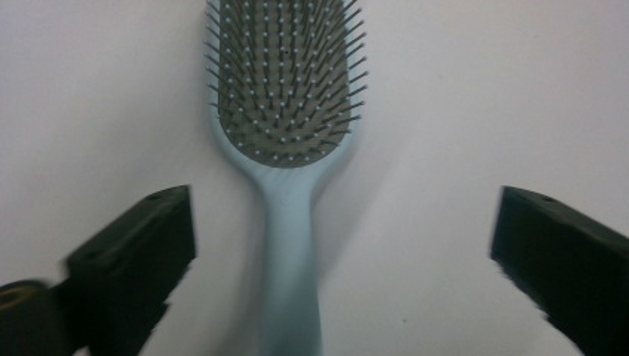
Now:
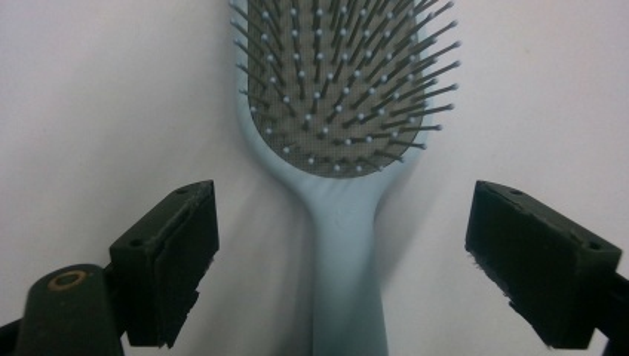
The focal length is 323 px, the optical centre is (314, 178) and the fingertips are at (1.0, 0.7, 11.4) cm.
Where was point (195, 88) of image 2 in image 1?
[179, 100]
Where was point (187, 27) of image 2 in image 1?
[174, 54]
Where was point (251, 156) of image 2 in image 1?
[220, 152]
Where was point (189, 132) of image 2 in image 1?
[173, 134]
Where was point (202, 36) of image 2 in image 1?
[186, 61]
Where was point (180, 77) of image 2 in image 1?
[167, 92]
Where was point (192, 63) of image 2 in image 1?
[177, 81]
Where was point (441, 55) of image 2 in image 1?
[356, 66]
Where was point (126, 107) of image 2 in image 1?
[124, 115]
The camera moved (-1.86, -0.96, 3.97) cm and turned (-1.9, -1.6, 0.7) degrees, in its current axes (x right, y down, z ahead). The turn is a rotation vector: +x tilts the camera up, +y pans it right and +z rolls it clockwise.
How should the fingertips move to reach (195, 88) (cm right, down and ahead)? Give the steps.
Same point in image 1: (179, 100)
Lens distortion: small
Corrected for the turn = (179, 100) rotated by (1.9, 1.6, -0.7) degrees = (187, 91)
Disparity in x = 187 - 195 = -8 px, too small to triangulate
Estimated depth ≈ 12.8 cm
Right of the camera = (x - centre x) × depth / focal length = (195 - 314) × 12.8 / 323 = -4.7 cm
Down from the camera = (y - centre y) × depth / focal length = (88 - 178) × 12.8 / 323 = -3.6 cm
From the fingertips = (right, down, depth) - fingertips = (-4.7, -3.6, 12.8) - (1.0, 0.7, 11.4) = (-5.7, -4.3, 1.4) cm
If I closed now, would that point be between the fingertips? no
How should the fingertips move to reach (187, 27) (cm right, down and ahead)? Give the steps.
Same point in image 1: (174, 54)
Lens distortion: small
Corrected for the turn = (174, 54) rotated by (1.9, 1.6, -0.7) degrees = (181, 45)
Disparity in y = 45 - 27 = 18 px
Pixels from centre = 45 - 178 = -133 px
Depth = (focal length × move down - pixels from centre × move ahead) / disparity = (323 × (-0.96) - (-133) × 3.97) / 18 = (-310.08 - (-528.01)) / 18 = 217.93 / 18 = 12.1 cm
Right of the camera = (x - centre x) × depth / focal length = (187 - 314) × 12.1 / 323 = -4.8 cm
Down from the camera = (y - centre y) × depth / focal length = (27 - 178) × 12.1 / 323 = -5.7 cm
From the fingertips = (right, down, depth) - fingertips = (-4.8, -5.7, 12.1) - (1.0, 0.7, 11.4) = (-5.8, -6.4, 0.7) cm
If I closed now, would that point be between the fingertips? no
